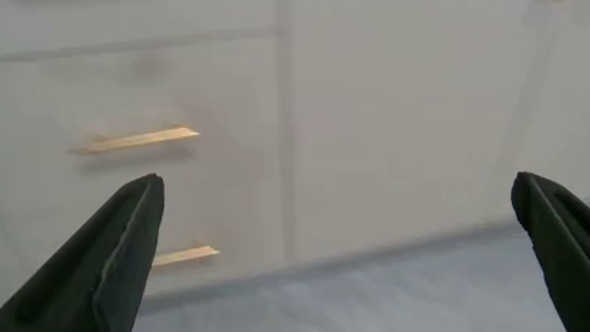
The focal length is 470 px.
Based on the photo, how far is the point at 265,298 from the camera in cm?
90.1

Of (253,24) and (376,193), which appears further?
(376,193)

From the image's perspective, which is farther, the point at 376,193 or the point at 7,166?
the point at 376,193

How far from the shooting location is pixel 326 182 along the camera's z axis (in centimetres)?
79.8

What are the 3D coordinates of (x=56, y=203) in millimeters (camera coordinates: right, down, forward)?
(-340, 54, 661)

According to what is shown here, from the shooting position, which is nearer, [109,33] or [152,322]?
[109,33]

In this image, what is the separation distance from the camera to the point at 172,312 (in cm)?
87.8

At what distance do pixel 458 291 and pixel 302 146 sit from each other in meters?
0.467

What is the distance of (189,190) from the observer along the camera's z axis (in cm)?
72.1

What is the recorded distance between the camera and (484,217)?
1002mm

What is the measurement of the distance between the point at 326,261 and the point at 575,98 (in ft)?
1.850

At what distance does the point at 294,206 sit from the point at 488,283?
1.484 feet

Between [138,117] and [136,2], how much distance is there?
0.150 metres

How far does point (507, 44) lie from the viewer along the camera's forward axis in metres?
0.720

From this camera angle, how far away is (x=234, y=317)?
87.4 centimetres

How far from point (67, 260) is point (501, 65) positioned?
30.64 inches

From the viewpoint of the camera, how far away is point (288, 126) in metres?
0.703

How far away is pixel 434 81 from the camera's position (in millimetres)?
726

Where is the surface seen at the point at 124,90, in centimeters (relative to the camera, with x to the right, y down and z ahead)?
(-21.4, -9.5, 59.2)

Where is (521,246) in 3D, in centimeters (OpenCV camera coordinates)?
(50.3, 17.8, 99.2)

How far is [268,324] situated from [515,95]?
0.610 m
